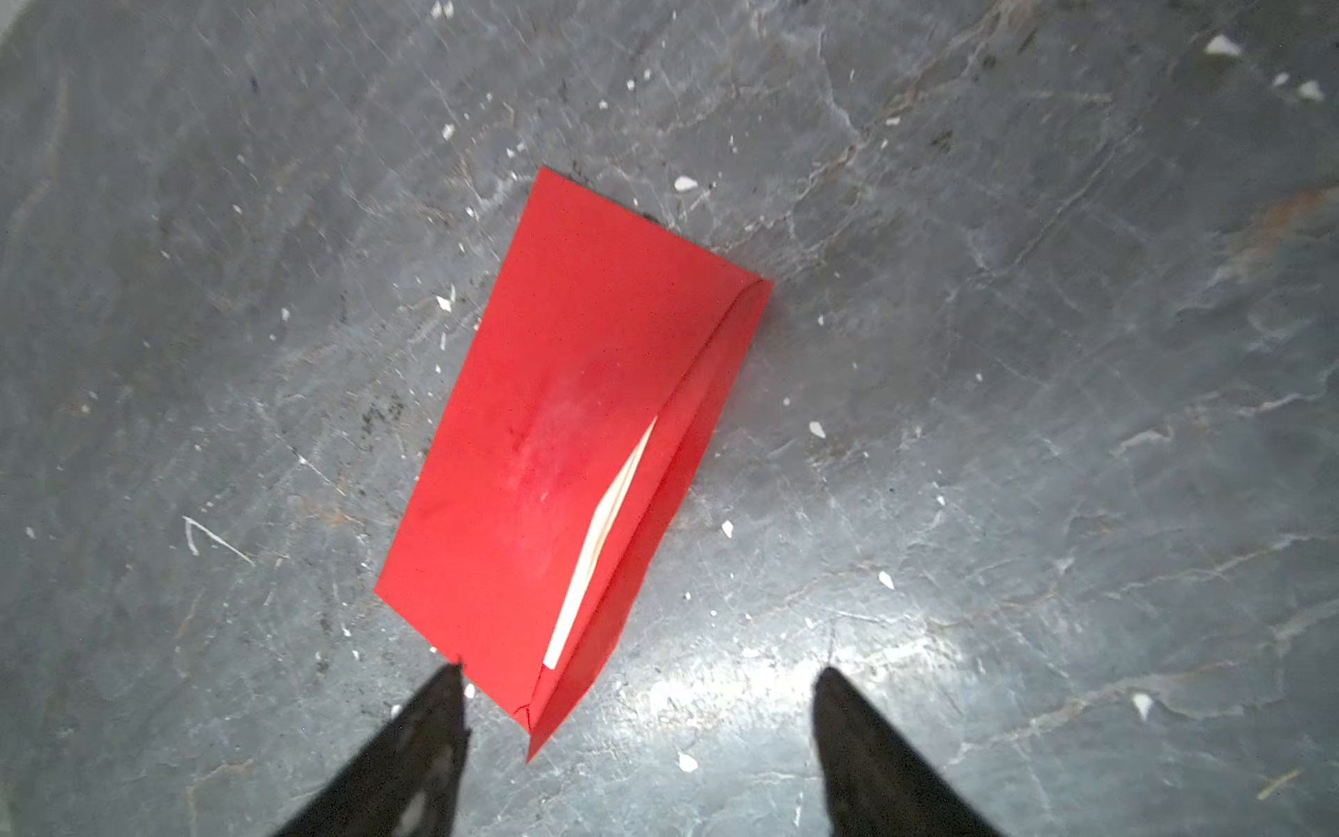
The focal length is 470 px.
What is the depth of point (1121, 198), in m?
0.14
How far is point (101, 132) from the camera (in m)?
0.32
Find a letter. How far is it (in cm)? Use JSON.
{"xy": [605, 518], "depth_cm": 20.6}
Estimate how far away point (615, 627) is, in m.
0.21
